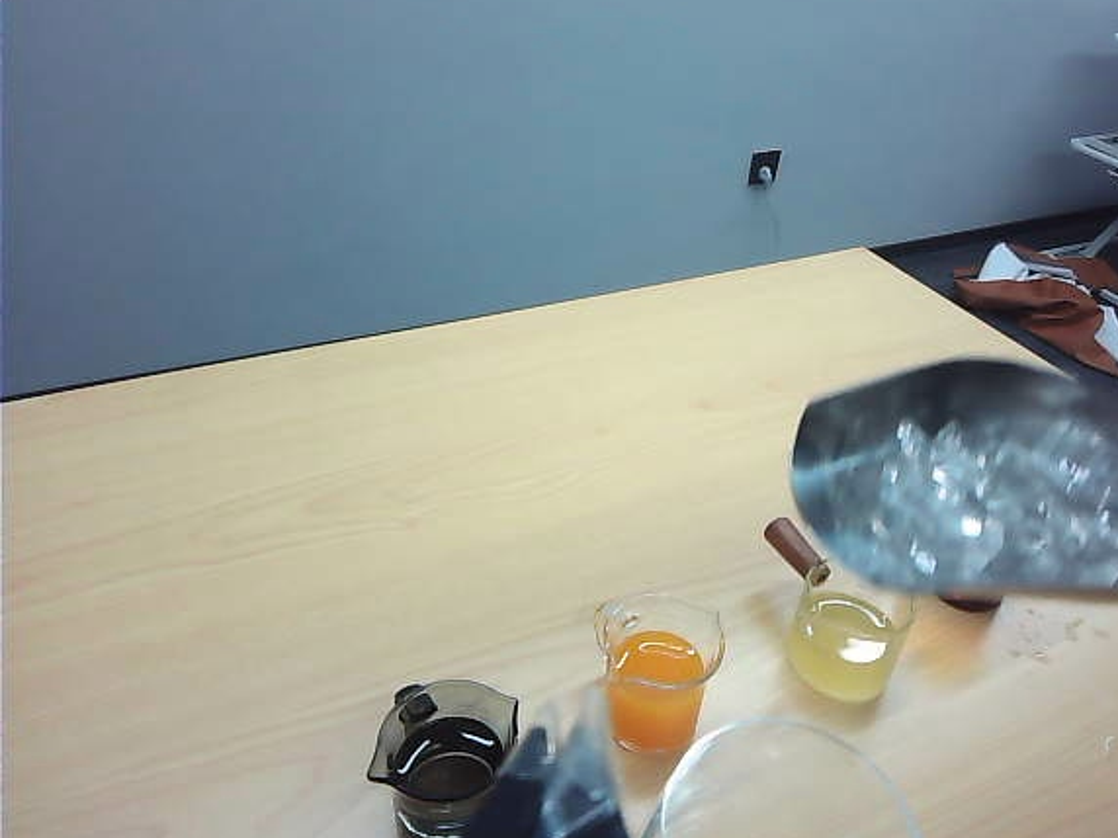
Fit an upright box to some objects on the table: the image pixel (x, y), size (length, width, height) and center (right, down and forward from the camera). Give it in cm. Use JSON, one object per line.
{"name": "glass cup with orange juice", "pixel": [661, 651], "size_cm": [6.3, 5.9, 5.4], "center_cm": [5.1, 13.3, 46.0]}

